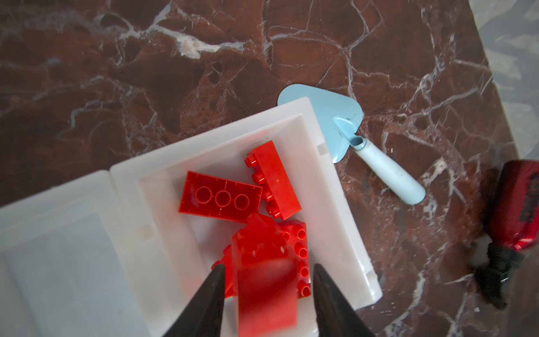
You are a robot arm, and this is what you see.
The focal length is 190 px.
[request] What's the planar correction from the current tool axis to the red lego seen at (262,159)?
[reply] Left by 0.3cm, up by 2.2cm.
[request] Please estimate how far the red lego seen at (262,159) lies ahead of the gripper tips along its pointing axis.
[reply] 8.4cm.
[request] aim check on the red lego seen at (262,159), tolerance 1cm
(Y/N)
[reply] N.
